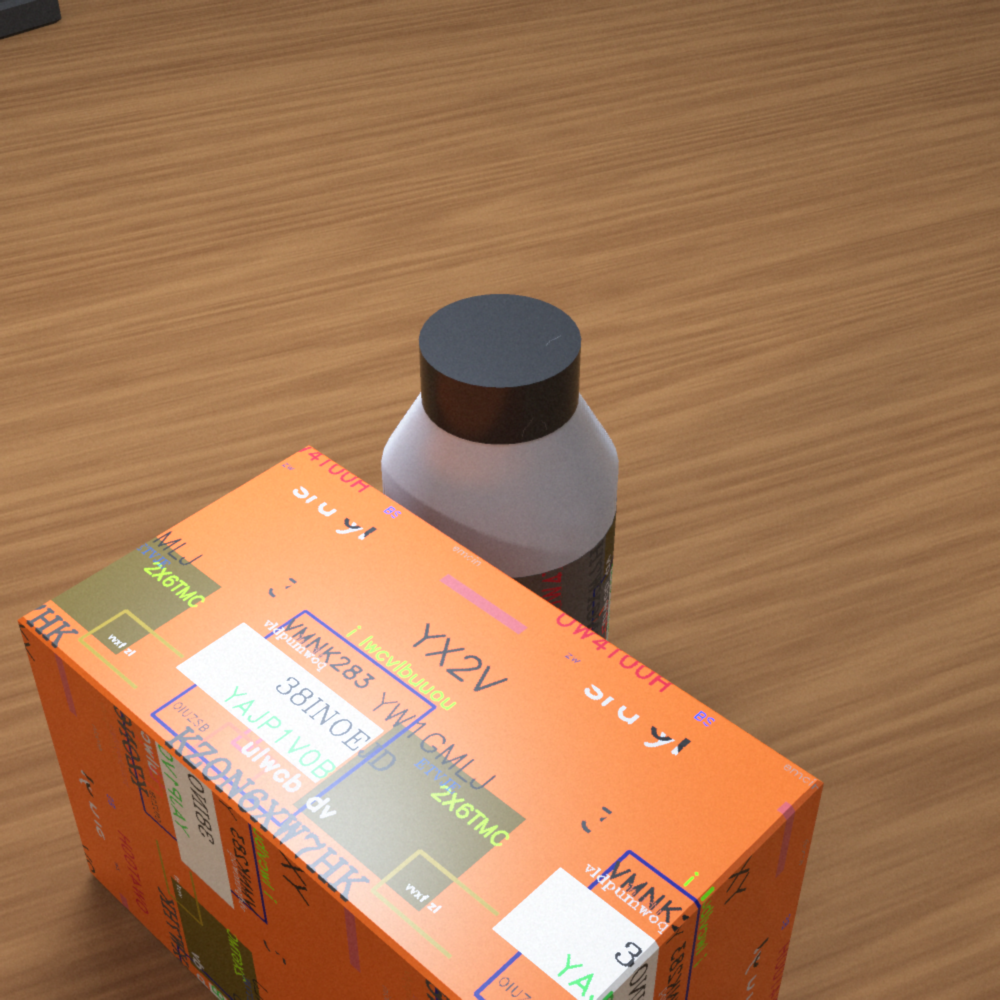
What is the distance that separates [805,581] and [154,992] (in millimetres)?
178

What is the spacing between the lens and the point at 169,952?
296 millimetres

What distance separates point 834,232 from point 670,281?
6.2cm

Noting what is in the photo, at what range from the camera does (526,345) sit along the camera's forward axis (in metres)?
0.283

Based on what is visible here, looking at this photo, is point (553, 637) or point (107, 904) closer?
point (553, 637)

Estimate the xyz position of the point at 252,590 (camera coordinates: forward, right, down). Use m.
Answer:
(0.266, -0.043, 0.016)

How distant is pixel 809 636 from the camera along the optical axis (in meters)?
0.359

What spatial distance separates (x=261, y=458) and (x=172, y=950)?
15.0cm

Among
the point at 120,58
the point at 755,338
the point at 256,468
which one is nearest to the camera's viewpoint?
the point at 256,468

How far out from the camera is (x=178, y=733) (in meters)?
0.242

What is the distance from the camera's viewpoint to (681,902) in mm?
219

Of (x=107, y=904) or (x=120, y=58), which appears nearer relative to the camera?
(x=107, y=904)

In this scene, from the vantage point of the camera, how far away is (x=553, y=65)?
0.587 meters

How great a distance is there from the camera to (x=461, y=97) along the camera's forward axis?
1.861ft

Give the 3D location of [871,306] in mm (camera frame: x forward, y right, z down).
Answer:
(463, 111, -58)

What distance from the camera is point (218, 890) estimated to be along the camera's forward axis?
10.08 inches

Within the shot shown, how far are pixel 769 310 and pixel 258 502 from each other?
22.5 cm

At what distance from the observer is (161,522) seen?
390 millimetres

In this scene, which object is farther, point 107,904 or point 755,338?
point 755,338

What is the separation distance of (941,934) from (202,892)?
0.465ft

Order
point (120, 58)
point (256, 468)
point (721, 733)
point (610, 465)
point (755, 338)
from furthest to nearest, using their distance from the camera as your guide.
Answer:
point (120, 58) → point (755, 338) → point (256, 468) → point (610, 465) → point (721, 733)

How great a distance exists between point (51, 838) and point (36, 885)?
11 mm

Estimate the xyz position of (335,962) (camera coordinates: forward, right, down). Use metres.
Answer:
(0.233, -0.025, 0.070)
